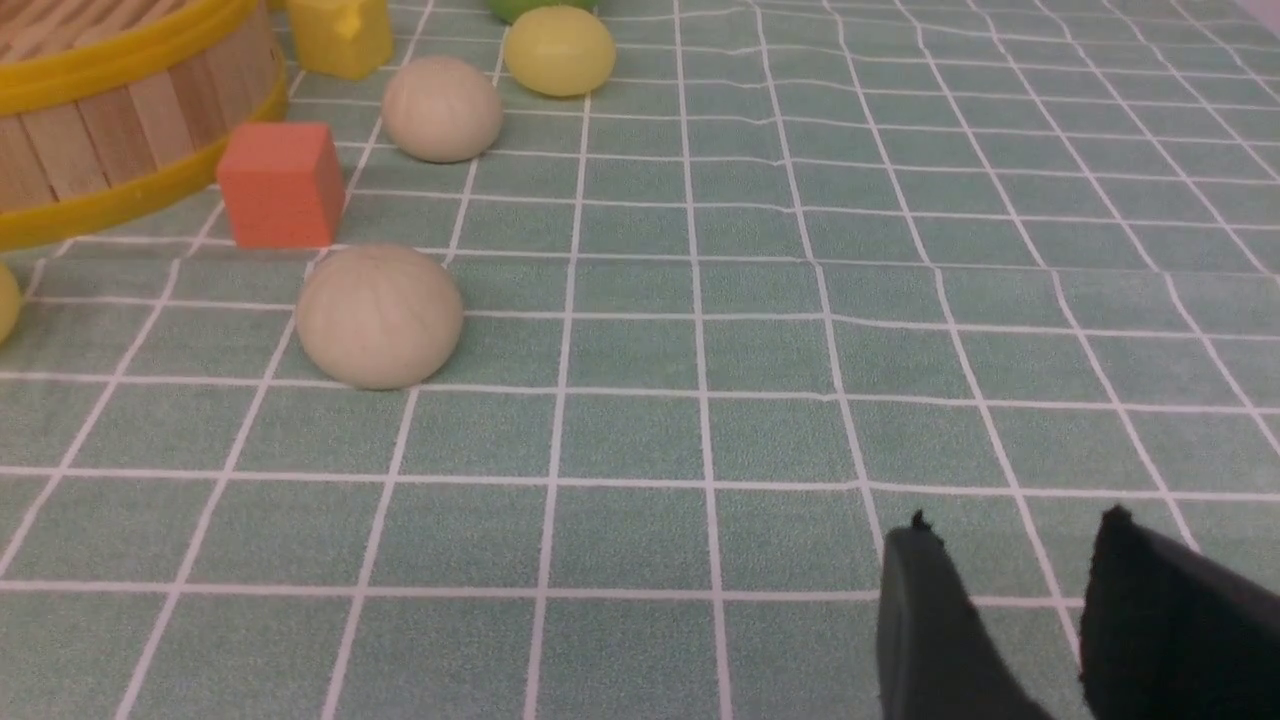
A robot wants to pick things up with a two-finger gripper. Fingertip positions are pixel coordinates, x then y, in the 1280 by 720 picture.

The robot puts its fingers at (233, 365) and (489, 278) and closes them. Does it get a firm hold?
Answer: Yes

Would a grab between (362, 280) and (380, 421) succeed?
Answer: Yes

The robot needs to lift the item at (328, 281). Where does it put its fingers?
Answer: [[284, 358], [470, 304]]

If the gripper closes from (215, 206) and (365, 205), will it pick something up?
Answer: Yes

